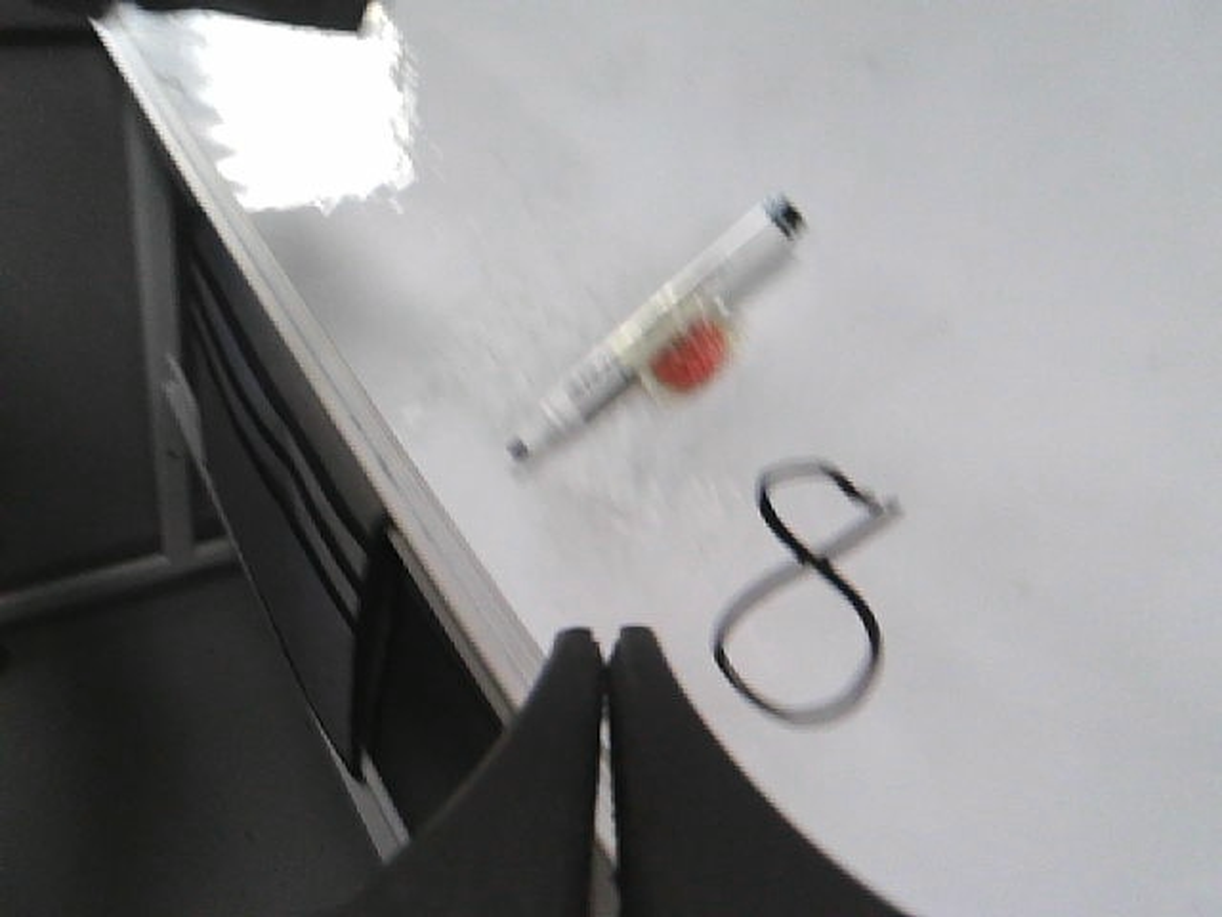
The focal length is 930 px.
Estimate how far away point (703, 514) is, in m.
0.32
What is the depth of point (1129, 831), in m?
0.23
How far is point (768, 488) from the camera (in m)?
0.31
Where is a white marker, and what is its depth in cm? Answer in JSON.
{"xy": [760, 237], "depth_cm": 34.4}
